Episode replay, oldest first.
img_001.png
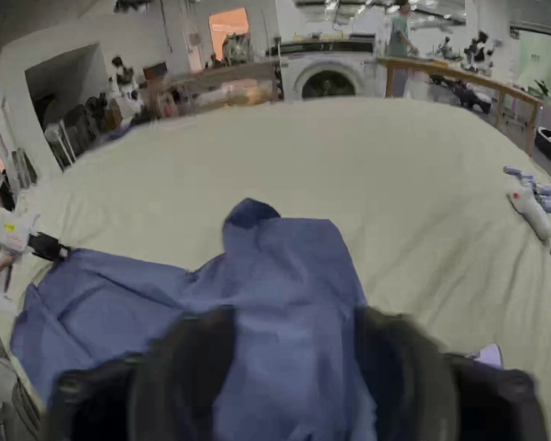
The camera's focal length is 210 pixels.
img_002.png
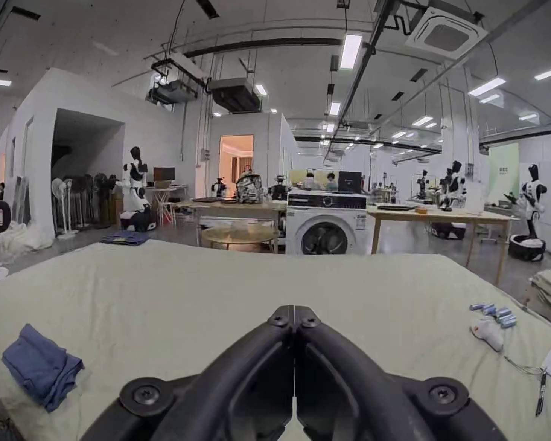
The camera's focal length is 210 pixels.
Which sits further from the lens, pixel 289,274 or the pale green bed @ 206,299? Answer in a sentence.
Of the pale green bed @ 206,299 and pixel 289,274, the one with the larger depth is pixel 289,274.

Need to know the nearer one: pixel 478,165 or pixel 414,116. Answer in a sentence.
Between pixel 478,165 and pixel 414,116, the one closer to the camera is pixel 478,165.

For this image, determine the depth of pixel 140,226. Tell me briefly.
The range from the camera to pixel 140,226 is 341.4 cm.

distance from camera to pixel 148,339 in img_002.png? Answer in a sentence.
The z-distance from the camera to pixel 148,339 in img_002.png is 41.8 cm.

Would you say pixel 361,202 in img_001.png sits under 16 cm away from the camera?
nope

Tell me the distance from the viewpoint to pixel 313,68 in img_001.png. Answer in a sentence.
Relative to the camera, pixel 313,68 in img_001.png sits at a depth of 107.6 cm.

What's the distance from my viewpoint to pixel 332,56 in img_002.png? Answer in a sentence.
Pixel 332,56 in img_002.png lies at roughly 562.3 cm from the camera.

